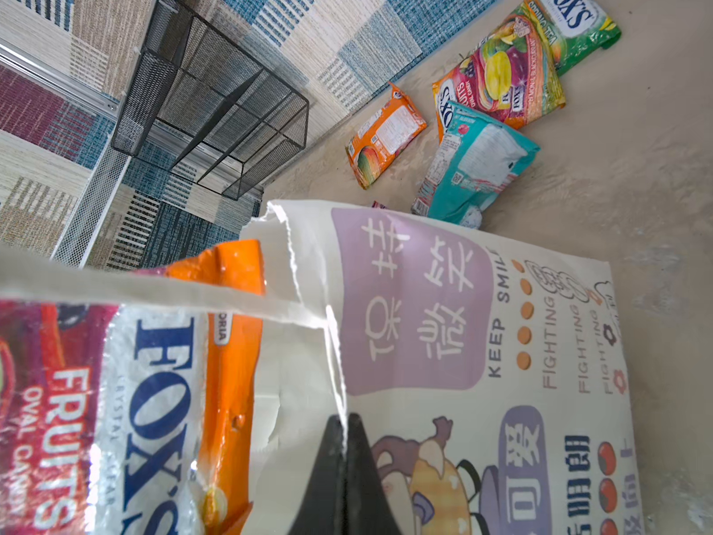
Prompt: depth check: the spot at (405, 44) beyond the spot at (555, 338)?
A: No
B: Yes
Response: B

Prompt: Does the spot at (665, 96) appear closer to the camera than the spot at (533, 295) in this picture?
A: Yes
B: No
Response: B

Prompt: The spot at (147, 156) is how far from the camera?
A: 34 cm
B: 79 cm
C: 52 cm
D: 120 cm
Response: B

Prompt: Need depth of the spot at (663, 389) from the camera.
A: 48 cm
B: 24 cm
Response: B

